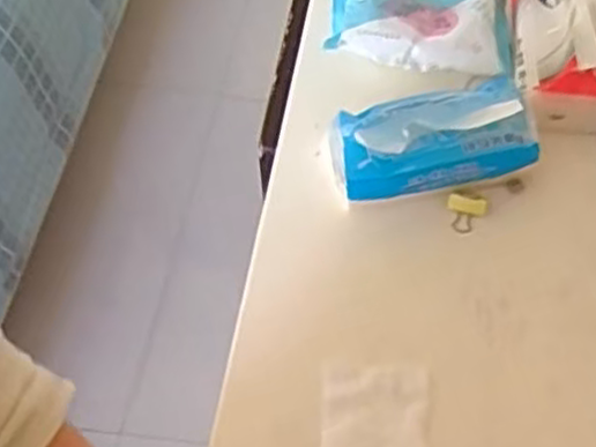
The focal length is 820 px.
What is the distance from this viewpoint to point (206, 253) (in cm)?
178.7

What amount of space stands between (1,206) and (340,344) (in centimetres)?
83.8

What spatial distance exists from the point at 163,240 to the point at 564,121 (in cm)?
120.7

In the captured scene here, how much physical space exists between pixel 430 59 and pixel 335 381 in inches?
12.84

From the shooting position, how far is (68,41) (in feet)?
4.749

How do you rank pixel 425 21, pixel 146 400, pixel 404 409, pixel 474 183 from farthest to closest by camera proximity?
pixel 146 400 > pixel 425 21 > pixel 474 183 > pixel 404 409

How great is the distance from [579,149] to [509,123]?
0.278ft

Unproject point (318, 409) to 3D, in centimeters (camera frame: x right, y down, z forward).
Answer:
(1.5, 13.4, 59.3)

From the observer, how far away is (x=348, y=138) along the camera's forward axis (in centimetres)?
67.5

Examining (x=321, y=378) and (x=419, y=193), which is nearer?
(x=321, y=378)

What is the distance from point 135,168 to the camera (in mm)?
1783

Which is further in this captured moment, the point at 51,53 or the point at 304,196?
the point at 51,53

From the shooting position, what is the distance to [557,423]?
571mm

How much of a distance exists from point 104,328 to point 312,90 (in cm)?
119.4

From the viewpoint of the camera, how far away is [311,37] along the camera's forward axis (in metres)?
0.775

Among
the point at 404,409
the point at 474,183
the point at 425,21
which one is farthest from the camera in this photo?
the point at 425,21

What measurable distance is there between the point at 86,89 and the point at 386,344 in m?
1.027

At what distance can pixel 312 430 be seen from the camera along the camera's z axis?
585mm

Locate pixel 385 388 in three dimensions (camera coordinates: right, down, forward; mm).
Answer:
(65, 121, 600)

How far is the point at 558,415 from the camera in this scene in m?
0.575

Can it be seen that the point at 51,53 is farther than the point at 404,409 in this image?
Yes

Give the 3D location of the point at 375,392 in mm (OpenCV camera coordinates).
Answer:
(58, 124, 599)

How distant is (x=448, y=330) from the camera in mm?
624
